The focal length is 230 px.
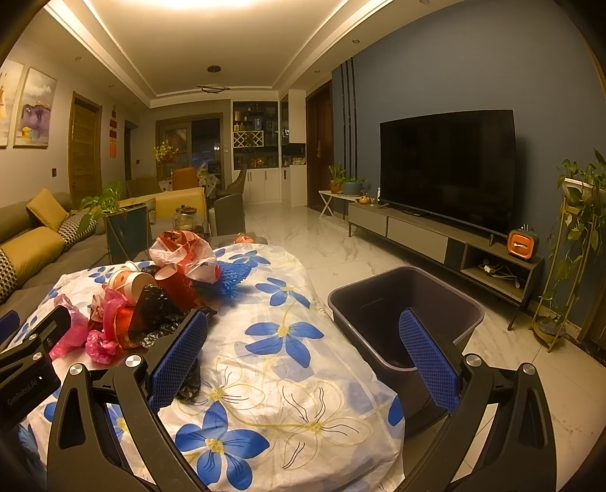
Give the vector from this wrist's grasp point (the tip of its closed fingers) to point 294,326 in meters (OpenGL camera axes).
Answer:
(-0.013, -0.074, -0.193)

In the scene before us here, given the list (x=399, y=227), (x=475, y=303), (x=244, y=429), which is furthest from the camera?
(x=399, y=227)

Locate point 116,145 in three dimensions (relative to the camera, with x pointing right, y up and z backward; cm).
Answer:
(-333.0, 184.6, -289.1)

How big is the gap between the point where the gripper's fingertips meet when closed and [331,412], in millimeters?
162

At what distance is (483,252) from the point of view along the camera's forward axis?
1.237 meters

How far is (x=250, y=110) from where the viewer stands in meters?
4.495

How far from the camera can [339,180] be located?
2868mm

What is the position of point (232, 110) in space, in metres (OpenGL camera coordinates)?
(-1.548, 3.066, -4.366)

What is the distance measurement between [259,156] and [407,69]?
3.833 meters

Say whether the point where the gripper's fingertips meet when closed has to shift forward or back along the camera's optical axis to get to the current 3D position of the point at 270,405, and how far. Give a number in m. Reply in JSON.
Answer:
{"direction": "forward", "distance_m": 0.083}

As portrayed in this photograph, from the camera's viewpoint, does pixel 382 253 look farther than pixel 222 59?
No

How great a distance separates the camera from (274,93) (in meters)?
4.426

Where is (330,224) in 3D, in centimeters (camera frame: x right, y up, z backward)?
(38.4, 33.3, -316.7)

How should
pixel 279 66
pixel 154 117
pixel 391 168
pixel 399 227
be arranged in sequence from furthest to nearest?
1. pixel 154 117
2. pixel 279 66
3. pixel 391 168
4. pixel 399 227

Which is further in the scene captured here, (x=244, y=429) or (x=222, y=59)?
(x=222, y=59)

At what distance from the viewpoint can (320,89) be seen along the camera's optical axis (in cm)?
351.4

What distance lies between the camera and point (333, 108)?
3207mm

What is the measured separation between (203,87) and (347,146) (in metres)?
2.537

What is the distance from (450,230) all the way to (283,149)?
4.231 meters

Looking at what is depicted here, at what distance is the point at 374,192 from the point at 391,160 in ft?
2.105

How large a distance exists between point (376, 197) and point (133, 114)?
502.4cm

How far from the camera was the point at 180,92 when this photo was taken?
3616mm

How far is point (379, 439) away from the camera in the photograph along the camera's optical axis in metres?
0.186

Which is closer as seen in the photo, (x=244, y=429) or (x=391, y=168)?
(x=244, y=429)

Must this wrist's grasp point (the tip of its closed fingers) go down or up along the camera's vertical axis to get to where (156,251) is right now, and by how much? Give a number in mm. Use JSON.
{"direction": "up", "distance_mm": 32}

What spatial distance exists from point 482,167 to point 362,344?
1591 millimetres

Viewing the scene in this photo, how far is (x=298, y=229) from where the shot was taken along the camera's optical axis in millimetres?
3043
